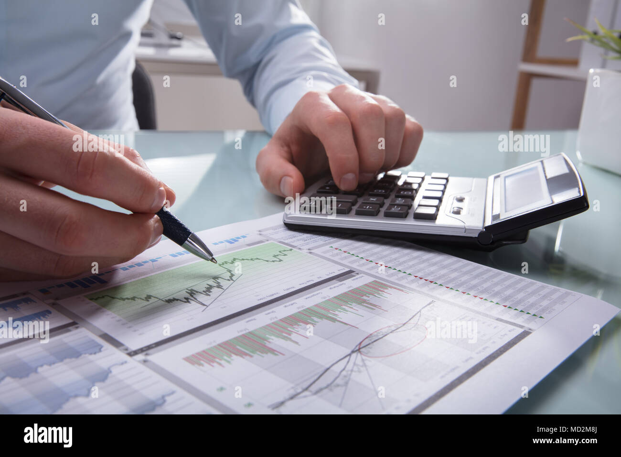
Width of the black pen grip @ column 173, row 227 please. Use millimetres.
11 millimeters
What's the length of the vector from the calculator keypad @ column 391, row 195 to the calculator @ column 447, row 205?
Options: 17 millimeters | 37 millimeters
37 millimeters
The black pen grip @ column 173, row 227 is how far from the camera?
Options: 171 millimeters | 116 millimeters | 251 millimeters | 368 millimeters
368 millimeters
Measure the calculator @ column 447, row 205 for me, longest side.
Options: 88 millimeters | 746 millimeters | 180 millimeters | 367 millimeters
180 millimeters
